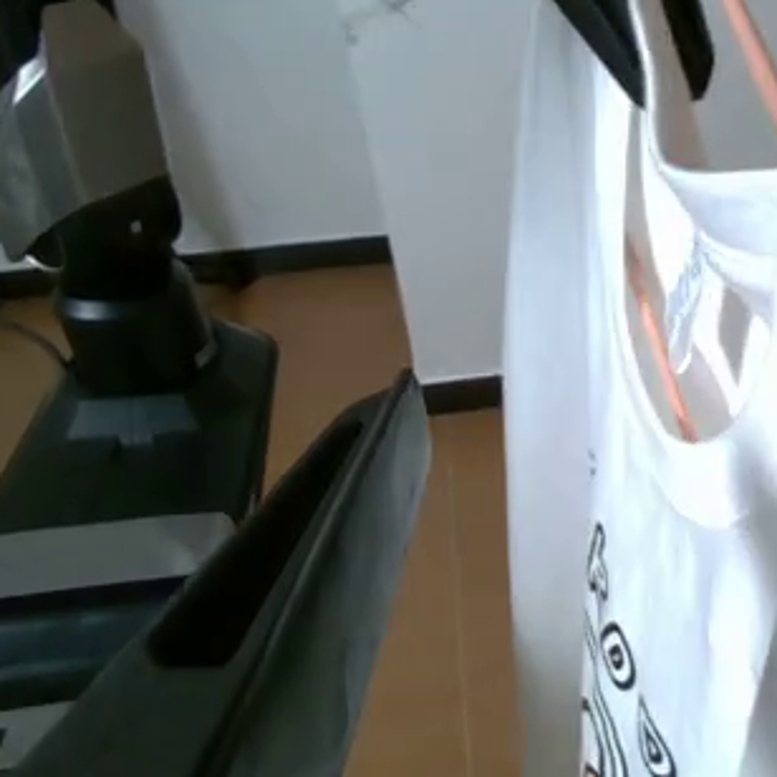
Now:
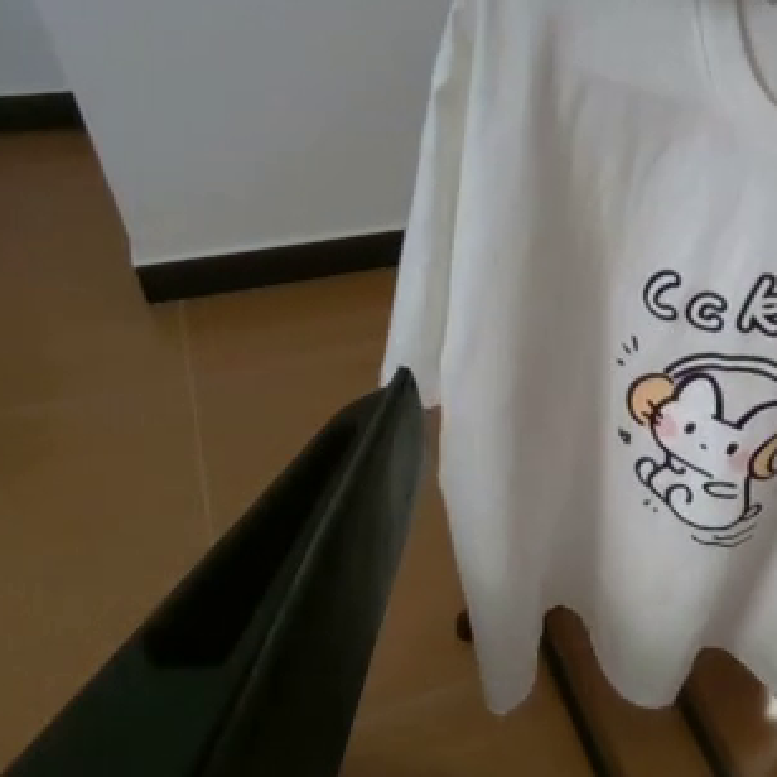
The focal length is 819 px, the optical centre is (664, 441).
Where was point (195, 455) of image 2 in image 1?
[450, 553]
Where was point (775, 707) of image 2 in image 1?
out of view
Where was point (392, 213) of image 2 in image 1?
hidden
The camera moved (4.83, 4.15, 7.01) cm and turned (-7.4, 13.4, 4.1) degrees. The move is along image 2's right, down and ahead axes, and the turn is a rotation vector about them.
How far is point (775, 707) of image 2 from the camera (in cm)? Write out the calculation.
In image 1: out of view, so can't triangulate
Estimated depth ≈ 135.4 cm
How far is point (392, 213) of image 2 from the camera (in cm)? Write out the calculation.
In image 1: hidden, so can't triangulate
Estimated depth ≈ 187.5 cm
